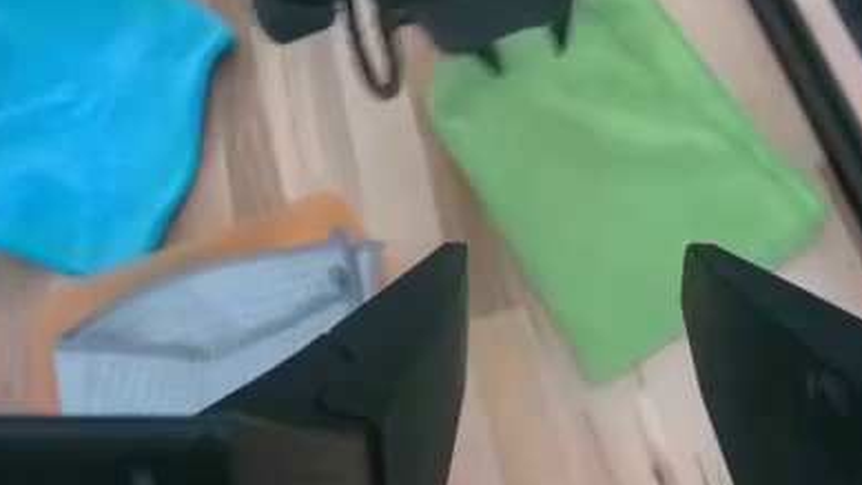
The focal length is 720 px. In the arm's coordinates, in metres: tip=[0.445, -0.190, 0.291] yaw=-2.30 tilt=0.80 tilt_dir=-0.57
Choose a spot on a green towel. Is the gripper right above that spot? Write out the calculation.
Green towel: at (606, 145)
Spot straight below the gripper: (616, 412)
Gap right in the image ≈ 0.002 m
Gap up in the image ≈ 0.145 m
Image right, in the arm's axes = (cos(yaw), sin(yaw)) = (cos(-2.30), sin(-2.30)) = (-0.666, -0.746)
Image up, in the arm's axes = (-sin(yaw), cos(yaw)) = (0.746, -0.666)
Move = gap right * image right + gap up * image up = 0.002 * (-0.666, -0.746) + 0.145 * (0.746, -0.666) = (0.107, -0.098) m
Target = tip + move = (0.445, -0.190) + (0.107, -0.098) = (0.552, -0.288) m
Distance to move = sqrt(0.107^2 + (-0.098)^2) = 0.145 m
Lined up (within 0.02 m)? 0.145 >= 0.02, so no
